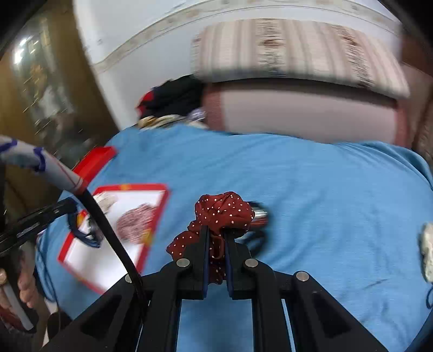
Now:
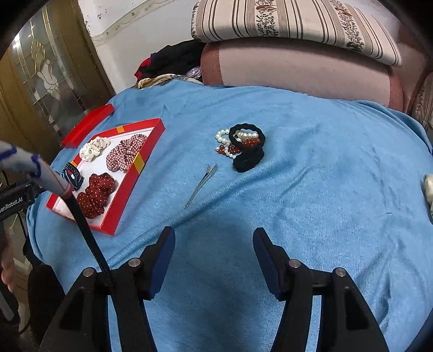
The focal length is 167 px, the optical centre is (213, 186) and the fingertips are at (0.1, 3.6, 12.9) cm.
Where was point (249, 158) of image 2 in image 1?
[255, 241]
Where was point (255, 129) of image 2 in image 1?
[261, 207]
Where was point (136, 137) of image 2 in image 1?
[144, 208]
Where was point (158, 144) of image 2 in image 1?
[165, 212]
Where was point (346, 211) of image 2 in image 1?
[338, 288]
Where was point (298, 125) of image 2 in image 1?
[302, 194]
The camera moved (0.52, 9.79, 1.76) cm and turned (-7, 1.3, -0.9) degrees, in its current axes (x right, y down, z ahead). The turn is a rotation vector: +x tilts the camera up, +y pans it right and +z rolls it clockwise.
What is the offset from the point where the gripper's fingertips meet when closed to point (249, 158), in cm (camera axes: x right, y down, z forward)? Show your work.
Same point in image 1: (255, 241)
Lens distortion: too large to triangulate
Depth ≈ 22.9 cm
Right of the camera ≈ 5.1 cm
Down from the camera ≈ -4.1 cm
Offset = (right, down, depth) − fingertips = (5.1, -4.1, 22.9) − (0.1, 3.6, 12.9) = (5.0, -7.7, 10.0) cm
Is that point where the fingertips would close? no
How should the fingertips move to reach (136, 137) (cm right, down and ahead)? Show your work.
Same point in image 1: (144, 208)
Lens distortion: too large to triangulate
Depth ≈ 29.1 cm
Right of the camera ≈ -15.1 cm
Down from the camera ≈ -9.6 cm
Offset = (right, down, depth) − fingertips = (-15.1, -9.6, 29.1) − (0.1, 3.6, 12.9) = (-15.2, -13.2, 16.2) cm
Is that point where the fingertips would close? no
